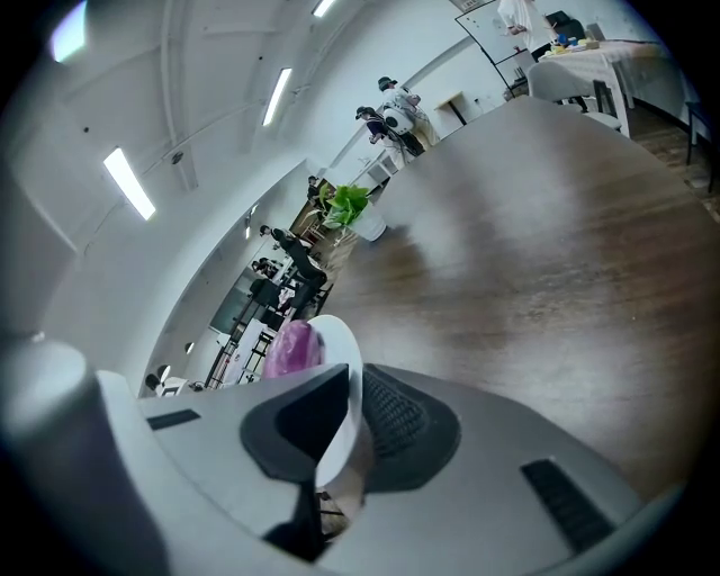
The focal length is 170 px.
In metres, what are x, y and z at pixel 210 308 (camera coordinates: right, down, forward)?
(-4.283, 0.709, 3.986)

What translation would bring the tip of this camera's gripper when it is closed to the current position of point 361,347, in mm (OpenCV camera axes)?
(12, 63, 197)

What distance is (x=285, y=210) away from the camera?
190.56 inches

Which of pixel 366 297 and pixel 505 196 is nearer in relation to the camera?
pixel 505 196

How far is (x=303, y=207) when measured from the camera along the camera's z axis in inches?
197.48

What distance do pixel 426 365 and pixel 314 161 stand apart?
5514mm

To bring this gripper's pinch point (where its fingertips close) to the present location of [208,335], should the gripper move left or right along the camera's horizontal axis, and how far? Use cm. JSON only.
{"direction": "left", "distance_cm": 419.9}

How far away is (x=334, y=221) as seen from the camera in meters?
0.519

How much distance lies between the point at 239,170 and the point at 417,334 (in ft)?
16.276

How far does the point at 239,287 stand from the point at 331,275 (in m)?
3.318

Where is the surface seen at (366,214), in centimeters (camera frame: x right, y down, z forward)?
(2.0, -20.1, 46.7)

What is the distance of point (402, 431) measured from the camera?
0.063 meters

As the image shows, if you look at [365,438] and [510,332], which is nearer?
[510,332]

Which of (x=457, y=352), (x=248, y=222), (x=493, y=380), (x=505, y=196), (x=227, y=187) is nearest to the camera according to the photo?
(x=493, y=380)

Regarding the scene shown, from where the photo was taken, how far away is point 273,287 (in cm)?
292.5

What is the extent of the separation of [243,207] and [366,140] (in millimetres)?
3198

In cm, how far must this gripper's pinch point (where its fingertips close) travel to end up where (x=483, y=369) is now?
13.9

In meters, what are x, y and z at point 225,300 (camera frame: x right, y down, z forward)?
(-3.907, 0.487, 4.228)

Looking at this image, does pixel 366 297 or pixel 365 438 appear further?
pixel 366 297

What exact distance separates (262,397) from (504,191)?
0.395m

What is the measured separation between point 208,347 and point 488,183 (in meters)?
5.939

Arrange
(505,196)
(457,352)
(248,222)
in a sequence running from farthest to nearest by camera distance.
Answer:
(248,222) → (505,196) → (457,352)

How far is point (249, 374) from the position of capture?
7.564ft

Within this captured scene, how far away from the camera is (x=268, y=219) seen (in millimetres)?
4722

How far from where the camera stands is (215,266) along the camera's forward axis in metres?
4.094

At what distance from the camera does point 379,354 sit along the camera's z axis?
259 millimetres

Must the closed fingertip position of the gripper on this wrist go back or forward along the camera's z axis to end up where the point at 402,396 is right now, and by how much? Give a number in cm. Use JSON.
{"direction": "back", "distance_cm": 3.8}
